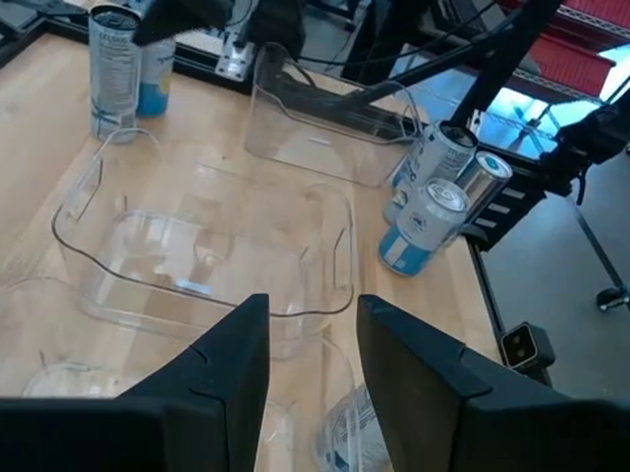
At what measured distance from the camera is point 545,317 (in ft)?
6.643

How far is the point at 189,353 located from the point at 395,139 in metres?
0.793

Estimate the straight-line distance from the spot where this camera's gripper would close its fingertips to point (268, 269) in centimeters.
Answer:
39.6

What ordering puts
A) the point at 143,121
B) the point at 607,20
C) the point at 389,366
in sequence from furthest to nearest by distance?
the point at 607,20, the point at 143,121, the point at 389,366

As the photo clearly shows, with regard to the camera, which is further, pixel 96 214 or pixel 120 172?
pixel 120 172

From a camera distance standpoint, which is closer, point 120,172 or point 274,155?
point 120,172

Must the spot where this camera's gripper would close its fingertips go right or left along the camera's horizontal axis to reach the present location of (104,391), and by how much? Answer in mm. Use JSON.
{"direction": "left", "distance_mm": 180}

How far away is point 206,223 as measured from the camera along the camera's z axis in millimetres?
513

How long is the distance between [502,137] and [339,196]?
2.828 meters

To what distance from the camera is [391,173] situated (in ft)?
2.408

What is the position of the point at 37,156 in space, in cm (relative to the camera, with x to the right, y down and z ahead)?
(-33.5, -9.6, 48.6)

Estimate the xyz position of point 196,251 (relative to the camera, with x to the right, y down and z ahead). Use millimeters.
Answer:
(-137, 17, 479)

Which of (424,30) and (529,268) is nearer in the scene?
(424,30)

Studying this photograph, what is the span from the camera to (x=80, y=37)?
67.6cm

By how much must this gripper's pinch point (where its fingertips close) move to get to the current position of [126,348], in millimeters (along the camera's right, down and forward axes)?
(-174, 83, 266)

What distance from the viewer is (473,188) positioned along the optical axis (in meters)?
0.580

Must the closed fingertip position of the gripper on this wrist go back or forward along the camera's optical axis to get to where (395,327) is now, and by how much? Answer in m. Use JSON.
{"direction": "back", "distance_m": 0.024}

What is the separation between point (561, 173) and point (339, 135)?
0.483 metres

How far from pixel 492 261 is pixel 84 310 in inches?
83.22

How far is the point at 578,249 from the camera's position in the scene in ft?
8.361

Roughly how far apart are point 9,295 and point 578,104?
3.797 meters

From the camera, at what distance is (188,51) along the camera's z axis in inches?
29.85

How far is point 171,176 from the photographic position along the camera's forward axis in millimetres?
546

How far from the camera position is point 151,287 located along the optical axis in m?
0.427

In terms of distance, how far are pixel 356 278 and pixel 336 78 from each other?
0.529 metres

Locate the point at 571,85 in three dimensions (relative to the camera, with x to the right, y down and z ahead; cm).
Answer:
(172.6, -101.6, 301.3)

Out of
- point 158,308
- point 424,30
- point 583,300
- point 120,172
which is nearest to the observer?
point 158,308
